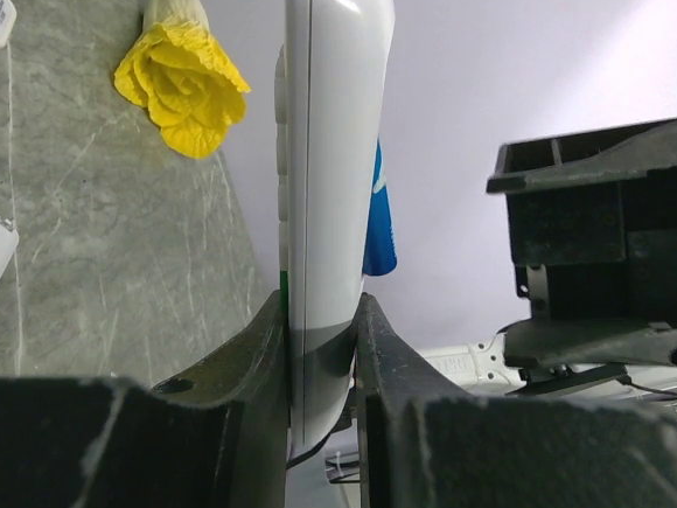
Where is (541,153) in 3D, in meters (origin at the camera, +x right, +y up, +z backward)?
(0.094, 0.047, -0.208)

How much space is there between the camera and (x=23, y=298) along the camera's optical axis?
278mm

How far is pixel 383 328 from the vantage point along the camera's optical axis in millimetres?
113

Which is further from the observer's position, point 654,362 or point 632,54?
point 632,54

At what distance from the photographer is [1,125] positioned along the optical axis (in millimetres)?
297

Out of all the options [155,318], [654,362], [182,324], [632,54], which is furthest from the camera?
[632,54]

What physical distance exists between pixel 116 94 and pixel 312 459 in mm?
602

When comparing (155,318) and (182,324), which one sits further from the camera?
(182,324)

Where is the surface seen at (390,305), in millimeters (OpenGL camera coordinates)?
(90, -89, -792)

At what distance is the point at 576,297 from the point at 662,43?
69.7cm

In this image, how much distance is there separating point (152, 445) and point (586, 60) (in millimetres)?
844

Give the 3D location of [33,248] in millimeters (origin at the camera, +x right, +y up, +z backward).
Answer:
(-197, 4, -296)

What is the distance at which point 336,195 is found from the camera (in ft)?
0.30

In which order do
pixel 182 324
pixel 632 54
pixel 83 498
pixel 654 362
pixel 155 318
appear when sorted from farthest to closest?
pixel 632 54 → pixel 182 324 → pixel 155 318 → pixel 654 362 → pixel 83 498

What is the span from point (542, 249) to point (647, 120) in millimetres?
668

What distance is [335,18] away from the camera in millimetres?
73

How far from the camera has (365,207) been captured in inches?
3.90

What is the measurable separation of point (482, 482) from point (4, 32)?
374 millimetres

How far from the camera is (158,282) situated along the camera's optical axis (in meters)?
0.43

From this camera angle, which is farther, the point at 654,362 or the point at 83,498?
the point at 654,362

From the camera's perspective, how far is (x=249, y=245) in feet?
2.40

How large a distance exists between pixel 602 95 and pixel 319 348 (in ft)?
2.57

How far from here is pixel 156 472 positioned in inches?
1.61
